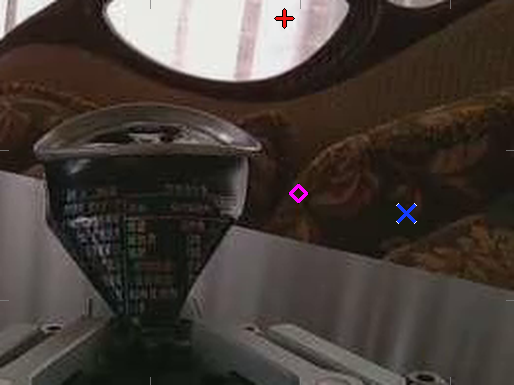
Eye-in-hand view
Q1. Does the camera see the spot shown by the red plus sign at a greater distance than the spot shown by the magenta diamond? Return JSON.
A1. {"value": true}

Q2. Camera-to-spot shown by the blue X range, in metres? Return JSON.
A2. {"value_m": 1.32}

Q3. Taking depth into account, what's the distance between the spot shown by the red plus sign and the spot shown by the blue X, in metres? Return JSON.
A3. {"value_m": 1.01}

